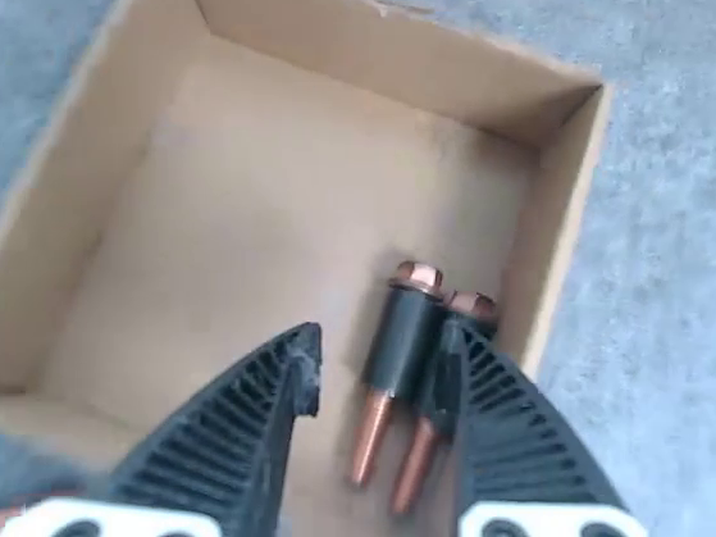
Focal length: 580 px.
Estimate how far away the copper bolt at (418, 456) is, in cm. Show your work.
Real size ≈ 3.0 cm
Opposite edges: (398, 514), (431, 422)
Apparent size = √((431 − 398)² + (514 − 422)²) = 98 px
Distance from the camera = focal length × real size / apparent size = 580 × 3.0 / 98 = 17.8 cm
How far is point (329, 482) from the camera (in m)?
0.19
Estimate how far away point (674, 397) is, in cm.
20.5
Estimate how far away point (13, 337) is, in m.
0.18
